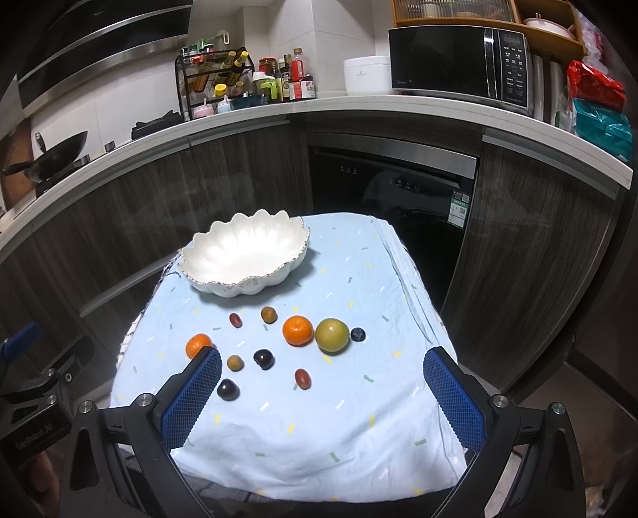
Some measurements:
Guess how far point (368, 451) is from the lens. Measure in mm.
221 millimetres
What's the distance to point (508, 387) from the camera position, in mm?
535 millimetres
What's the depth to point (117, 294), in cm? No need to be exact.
60 centimetres
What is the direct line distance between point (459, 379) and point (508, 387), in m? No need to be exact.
0.76 metres
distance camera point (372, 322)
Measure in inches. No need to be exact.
15 inches
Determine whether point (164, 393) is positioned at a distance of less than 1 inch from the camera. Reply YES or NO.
NO
